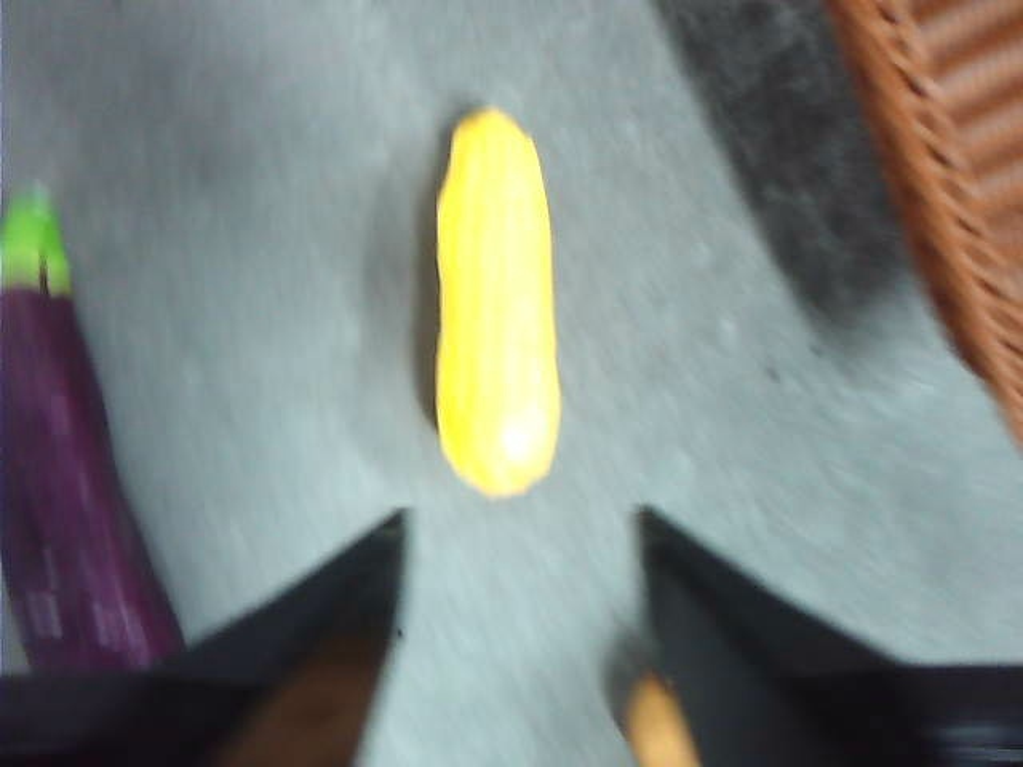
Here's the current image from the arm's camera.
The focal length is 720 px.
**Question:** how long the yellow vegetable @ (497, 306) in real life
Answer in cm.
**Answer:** About 14.1 cm, I think.

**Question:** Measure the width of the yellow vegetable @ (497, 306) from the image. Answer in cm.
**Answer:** Something like 4.0 cm.

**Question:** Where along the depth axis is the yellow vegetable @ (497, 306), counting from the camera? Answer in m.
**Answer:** About 0.243 m from the camera.

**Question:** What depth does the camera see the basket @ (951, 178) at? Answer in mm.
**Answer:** That's 255 mm.

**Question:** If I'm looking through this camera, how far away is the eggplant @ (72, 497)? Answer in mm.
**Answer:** Roughly 217 mm.

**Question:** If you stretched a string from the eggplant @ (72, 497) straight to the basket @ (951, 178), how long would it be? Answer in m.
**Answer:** 0.305 m or so.

